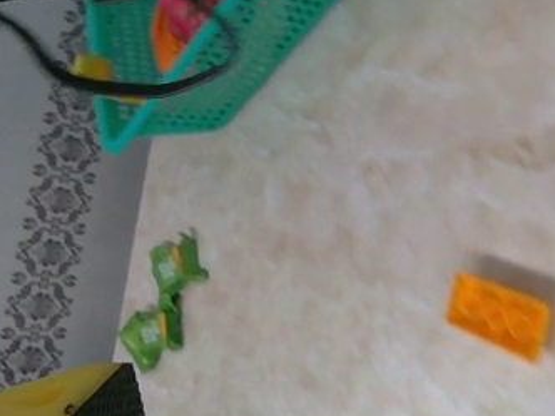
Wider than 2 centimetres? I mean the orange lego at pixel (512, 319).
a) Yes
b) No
a)
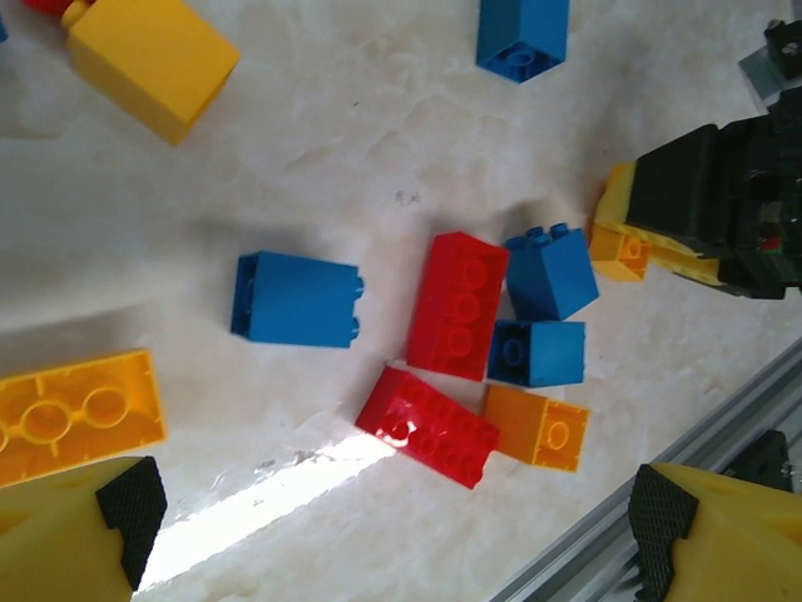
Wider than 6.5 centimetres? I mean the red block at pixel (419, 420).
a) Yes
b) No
b)
